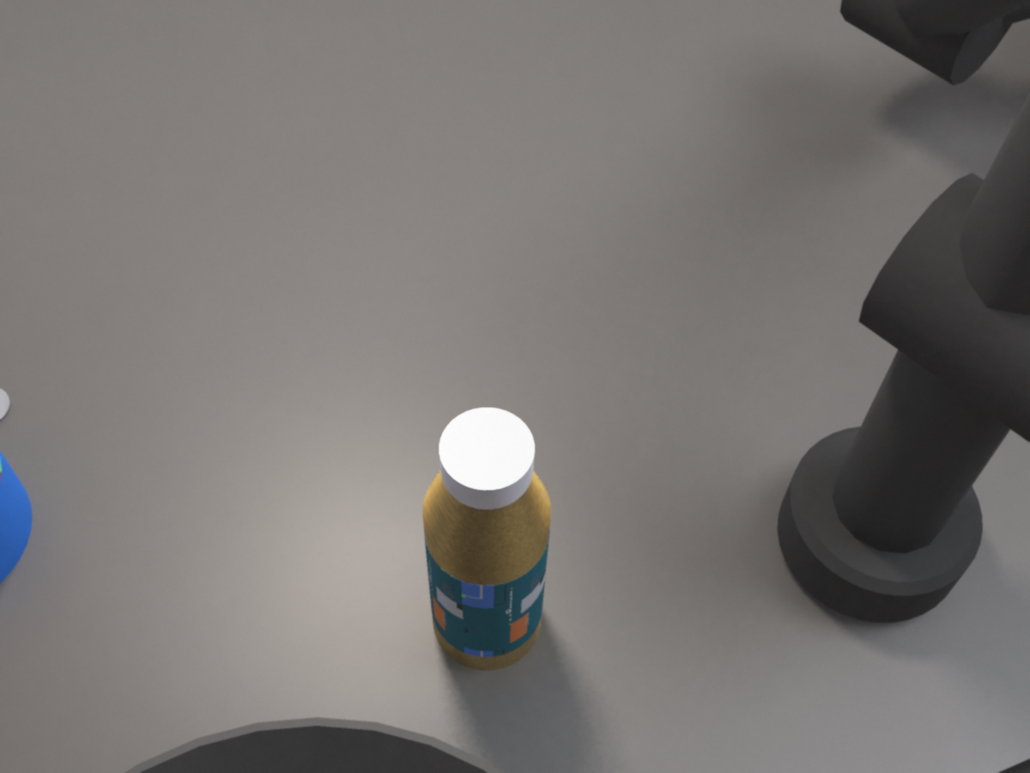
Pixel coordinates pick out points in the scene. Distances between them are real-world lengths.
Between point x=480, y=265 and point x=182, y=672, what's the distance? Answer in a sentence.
I'd say 238 millimeters.
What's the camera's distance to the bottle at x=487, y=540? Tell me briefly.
Roughly 401 millimeters from the viewpoint.
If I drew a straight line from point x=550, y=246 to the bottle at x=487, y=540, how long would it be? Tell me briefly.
Straight line: 243 millimeters.
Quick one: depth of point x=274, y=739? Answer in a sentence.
It's roughly 430 millimeters from the lens.
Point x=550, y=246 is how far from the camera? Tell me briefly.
610 millimeters.
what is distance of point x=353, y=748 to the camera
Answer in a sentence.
I'd estimate 433 millimeters.
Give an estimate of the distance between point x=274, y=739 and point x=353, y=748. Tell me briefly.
Around 28 millimeters, point to point.
